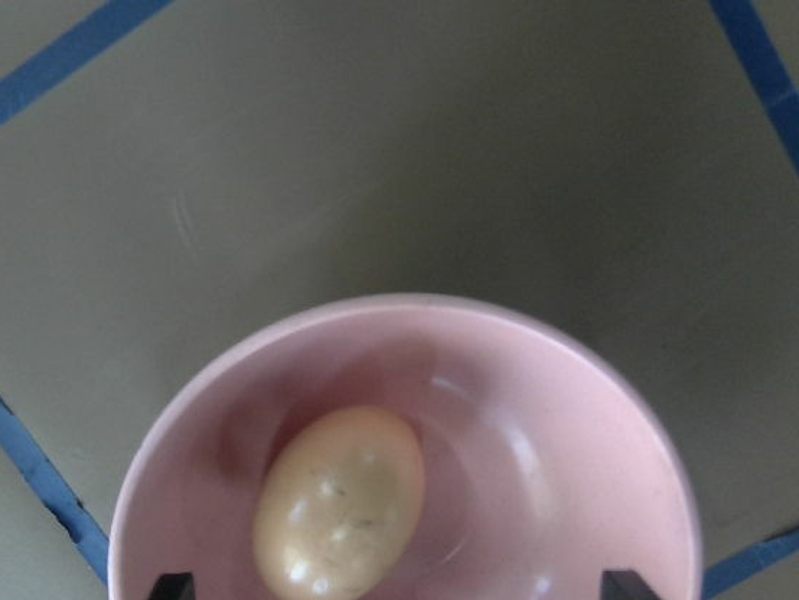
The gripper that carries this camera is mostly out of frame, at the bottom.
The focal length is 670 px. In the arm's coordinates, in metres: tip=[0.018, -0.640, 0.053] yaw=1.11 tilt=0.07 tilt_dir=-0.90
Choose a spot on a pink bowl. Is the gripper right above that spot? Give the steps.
Pink bowl: at (557, 482)
Where the gripper would land: (389, 551)
Offset right in the picture ≈ 0.047 m
Offset up in the picture ≈ 0.016 m
Picture right, in the arm's axes = (cos(yaw), sin(yaw)) = (cos(1.11), sin(1.11)) = (0.445, 0.896)
Picture up, in the arm's axes = (-sin(yaw), cos(yaw)) = (-0.896, 0.445)
Move = offset right · picture right + offset up · picture up = 0.047 · (0.445, 0.896) + 0.016 · (-0.896, 0.445) = (0.007, 0.049) m
New position = tip + move = (0.018, -0.640) + (0.007, 0.049) = (0.025, -0.591) m
Length of the move = √(0.007² + 0.049²) = 0.049 m
Lined up (within 0.02 m)? 0.049 ≥ 0.02, so no
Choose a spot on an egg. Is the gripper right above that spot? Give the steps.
Egg: at (342, 493)
Where the gripper would land: (389, 551)
Offset right in the picture ≈ -0.012 m
Offset up in the picture ≈ 0.016 m
Picture right, in the arm's axes = (cos(yaw), sin(yaw)) = (cos(1.11), sin(1.11)) = (0.445, 0.896)
Picture up, in the arm's axes = (-sin(yaw), cos(yaw)) = (-0.896, 0.445)
Move = offset right · picture right + offset up · picture up = -0.012 · (0.445, 0.896) + 0.016 · (-0.896, 0.445) = (-0.020, -0.004) m
New position = tip + move = (0.018, -0.640) + (-0.020, -0.004) = (-0.002, -0.644) m
Length of the move = √((-0.020)² + (-0.004)²) = 0.02040 m
Lined up (within 0.02 m)? 0.02040 ≥ 0.02, so no
